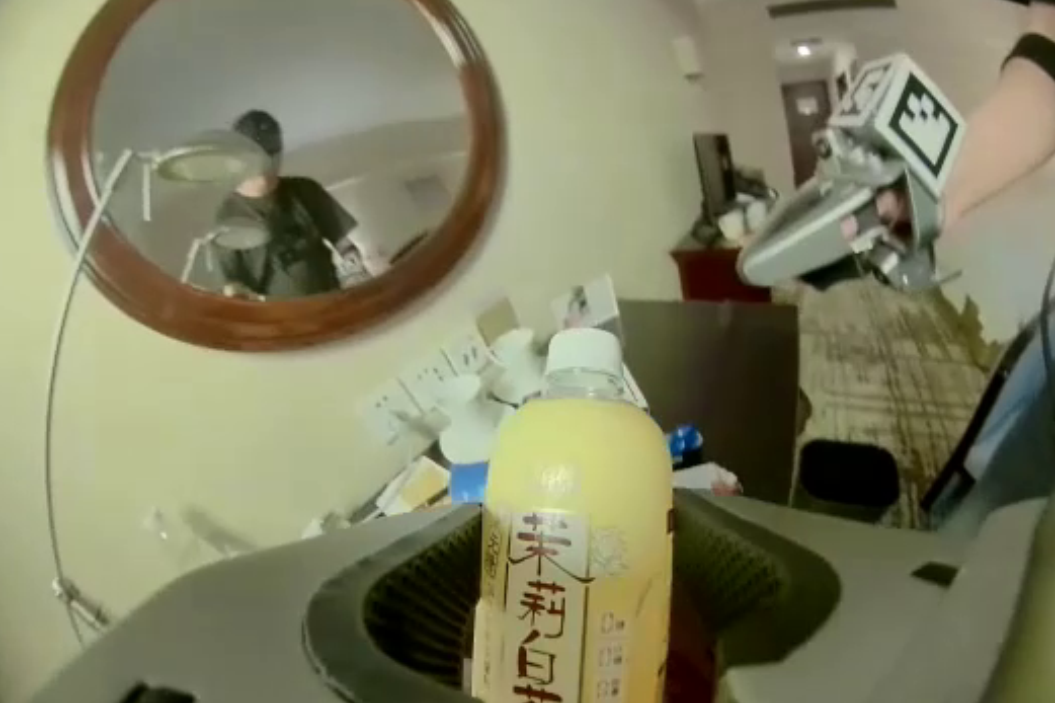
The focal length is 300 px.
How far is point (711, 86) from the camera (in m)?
2.251
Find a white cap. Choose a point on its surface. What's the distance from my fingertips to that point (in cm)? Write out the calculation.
Where the fingertips would meet: pixel (595, 482), depth ≈ 11.0 cm
White cap: pixel (584, 353), depth ≈ 11.8 cm
Ahead = object depth − fingertip depth = 11.8 − 11.0 = 0.8 cm
Right of the fingertips ≈ -0.4 cm
Down from the fingertips ≈ -4.9 cm
Straight-line distance = √(ahead² + right² + down²) = √(0.8² + (-0.4)² + (-4.9)²) = 5.0 cm
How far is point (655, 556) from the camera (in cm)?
8.9
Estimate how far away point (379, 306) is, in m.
0.442
